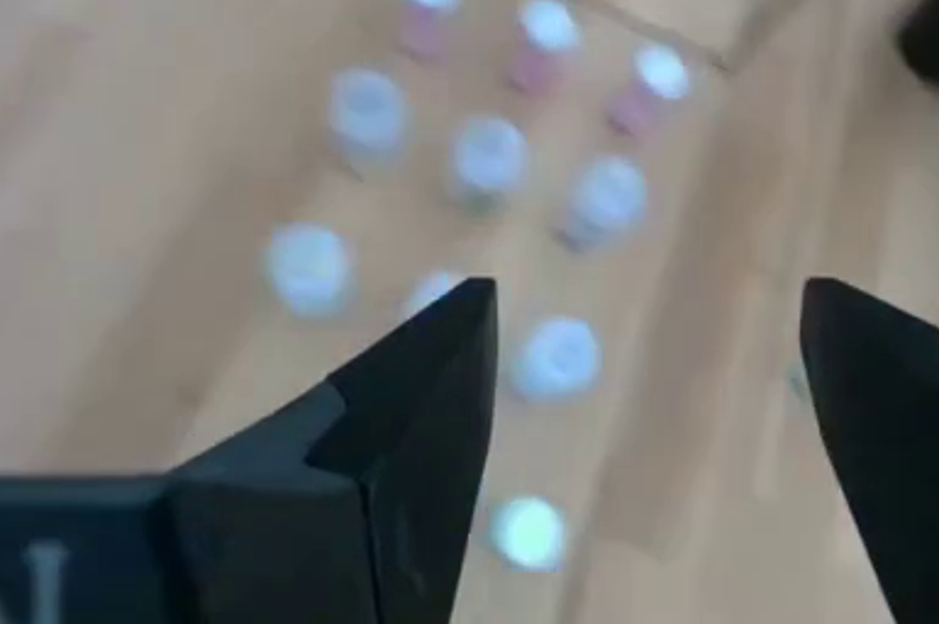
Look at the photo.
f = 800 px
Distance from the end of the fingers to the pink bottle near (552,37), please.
It measures 13.2 in.
